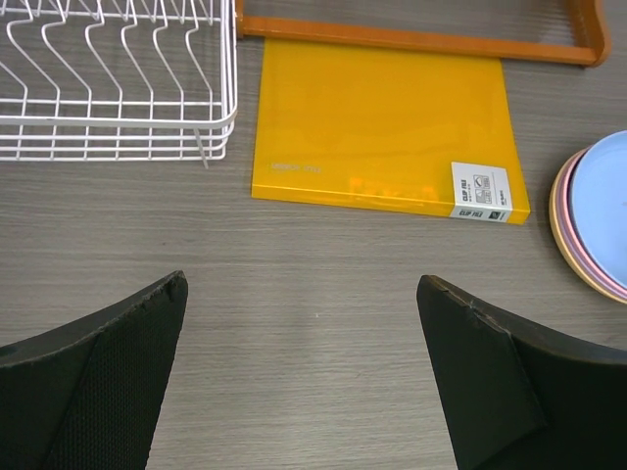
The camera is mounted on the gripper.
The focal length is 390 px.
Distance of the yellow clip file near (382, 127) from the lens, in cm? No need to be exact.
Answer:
44
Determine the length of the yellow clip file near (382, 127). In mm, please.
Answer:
311
